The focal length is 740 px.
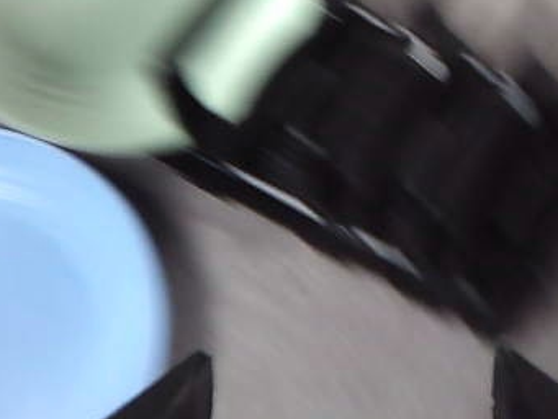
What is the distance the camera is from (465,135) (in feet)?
0.993

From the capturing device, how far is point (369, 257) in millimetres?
302

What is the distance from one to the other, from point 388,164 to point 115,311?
12.5cm

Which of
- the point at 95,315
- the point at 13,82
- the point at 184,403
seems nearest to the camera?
the point at 184,403

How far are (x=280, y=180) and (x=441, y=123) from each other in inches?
2.88

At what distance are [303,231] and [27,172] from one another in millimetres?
117

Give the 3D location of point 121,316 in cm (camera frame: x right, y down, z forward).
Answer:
(-6.0, 4.2, 29.5)

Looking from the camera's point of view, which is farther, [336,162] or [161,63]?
[161,63]

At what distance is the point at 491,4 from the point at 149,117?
0.185m

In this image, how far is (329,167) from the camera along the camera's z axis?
0.301 meters

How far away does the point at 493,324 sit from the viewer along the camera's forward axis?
0.934 feet

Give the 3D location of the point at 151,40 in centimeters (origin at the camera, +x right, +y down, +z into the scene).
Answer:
(-5.4, -7.3, 32.1)

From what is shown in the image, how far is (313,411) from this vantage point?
0.962ft

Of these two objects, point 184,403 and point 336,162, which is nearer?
point 184,403

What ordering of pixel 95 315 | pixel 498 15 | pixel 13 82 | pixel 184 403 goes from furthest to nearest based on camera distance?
pixel 498 15 > pixel 95 315 > pixel 13 82 > pixel 184 403

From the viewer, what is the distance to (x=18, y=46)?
290 millimetres

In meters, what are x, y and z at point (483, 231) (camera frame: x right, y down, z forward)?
(0.083, 0.009, 0.294)

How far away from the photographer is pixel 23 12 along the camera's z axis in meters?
0.295

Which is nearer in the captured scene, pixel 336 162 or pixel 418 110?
pixel 336 162

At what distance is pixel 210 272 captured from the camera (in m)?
0.321

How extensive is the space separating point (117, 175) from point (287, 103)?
86 millimetres

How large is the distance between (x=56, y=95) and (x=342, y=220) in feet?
0.397

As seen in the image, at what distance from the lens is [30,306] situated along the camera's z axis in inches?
12.23
